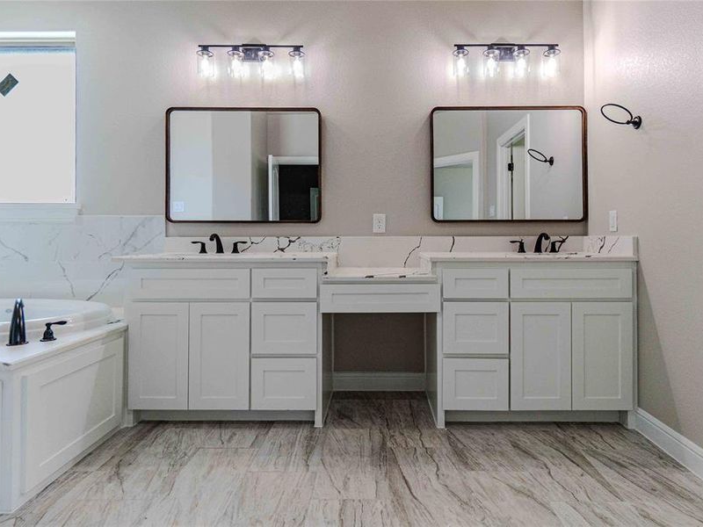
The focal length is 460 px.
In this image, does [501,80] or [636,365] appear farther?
[501,80]

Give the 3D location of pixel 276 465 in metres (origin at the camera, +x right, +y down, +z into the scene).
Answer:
(-0.31, 0.84, 1.92)

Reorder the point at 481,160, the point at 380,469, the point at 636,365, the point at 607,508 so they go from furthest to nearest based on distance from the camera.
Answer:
1. the point at 481,160
2. the point at 636,365
3. the point at 380,469
4. the point at 607,508

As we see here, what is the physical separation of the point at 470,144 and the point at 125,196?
2172mm

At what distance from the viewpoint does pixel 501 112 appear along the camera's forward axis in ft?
9.27

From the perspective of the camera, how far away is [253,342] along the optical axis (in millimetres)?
2318

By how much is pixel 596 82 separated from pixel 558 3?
0.59 meters

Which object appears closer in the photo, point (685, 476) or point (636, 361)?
point (685, 476)

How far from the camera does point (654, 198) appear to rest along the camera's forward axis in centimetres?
210

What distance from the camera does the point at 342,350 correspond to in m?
2.94

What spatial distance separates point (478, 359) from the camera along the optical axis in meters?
2.28

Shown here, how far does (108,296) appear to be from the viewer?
2.90 metres

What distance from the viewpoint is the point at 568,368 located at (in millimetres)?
2266

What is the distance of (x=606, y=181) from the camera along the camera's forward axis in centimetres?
256

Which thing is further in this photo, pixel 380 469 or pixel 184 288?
pixel 184 288

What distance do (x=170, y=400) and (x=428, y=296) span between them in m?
1.39

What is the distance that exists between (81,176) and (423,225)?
2165 millimetres

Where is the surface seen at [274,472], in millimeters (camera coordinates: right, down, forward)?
(-308, 838, 1863)

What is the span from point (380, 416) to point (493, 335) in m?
0.75

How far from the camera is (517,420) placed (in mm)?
2360

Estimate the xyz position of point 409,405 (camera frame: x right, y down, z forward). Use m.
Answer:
(0.33, 0.82, 2.67)

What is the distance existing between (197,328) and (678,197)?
7.44 feet

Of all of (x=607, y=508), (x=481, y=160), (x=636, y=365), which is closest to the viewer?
(x=607, y=508)
